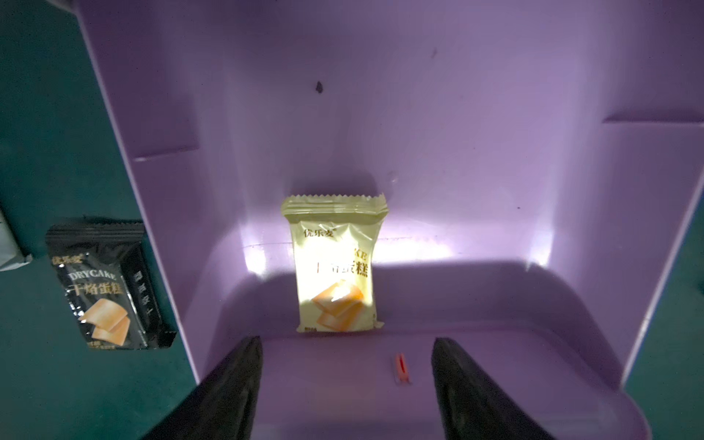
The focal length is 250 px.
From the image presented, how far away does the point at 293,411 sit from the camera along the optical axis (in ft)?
0.371

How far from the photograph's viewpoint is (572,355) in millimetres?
129

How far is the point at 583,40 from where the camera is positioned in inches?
4.33

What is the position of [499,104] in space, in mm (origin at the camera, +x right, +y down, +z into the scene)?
(73, -50, 119)

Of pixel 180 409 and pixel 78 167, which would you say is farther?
pixel 78 167

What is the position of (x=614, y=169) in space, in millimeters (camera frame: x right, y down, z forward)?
(116, -19, 107)

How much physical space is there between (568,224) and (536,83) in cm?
6.9

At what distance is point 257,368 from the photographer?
0.094 m

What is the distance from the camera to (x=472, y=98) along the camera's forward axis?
119mm

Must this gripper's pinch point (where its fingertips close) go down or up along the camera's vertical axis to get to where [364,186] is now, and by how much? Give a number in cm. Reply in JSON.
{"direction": "up", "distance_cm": 6.5}

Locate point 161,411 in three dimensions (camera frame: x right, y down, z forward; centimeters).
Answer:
(-14.5, 14.3, 19.2)

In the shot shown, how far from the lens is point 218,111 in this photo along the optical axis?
0.124 meters

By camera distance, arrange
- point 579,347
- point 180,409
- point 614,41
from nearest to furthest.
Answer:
1. point 180,409
2. point 614,41
3. point 579,347

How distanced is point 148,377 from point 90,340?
0.161 feet

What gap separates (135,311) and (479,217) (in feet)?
0.676

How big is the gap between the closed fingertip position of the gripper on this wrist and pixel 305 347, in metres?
0.059

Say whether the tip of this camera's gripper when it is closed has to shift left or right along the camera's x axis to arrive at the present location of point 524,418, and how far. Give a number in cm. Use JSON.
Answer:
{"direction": "right", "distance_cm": 4.2}

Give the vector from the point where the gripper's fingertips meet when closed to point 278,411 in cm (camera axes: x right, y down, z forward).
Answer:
(-3.2, 3.4, 1.8)

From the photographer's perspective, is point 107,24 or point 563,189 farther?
point 563,189

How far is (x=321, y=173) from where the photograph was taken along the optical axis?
5.17 inches

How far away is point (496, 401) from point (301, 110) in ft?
0.416

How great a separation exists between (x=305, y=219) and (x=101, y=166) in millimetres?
119

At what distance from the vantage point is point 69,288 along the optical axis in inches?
5.63

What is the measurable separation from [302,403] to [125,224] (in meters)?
0.137

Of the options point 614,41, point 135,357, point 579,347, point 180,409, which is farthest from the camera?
point 135,357

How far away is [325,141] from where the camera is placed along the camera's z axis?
127 millimetres
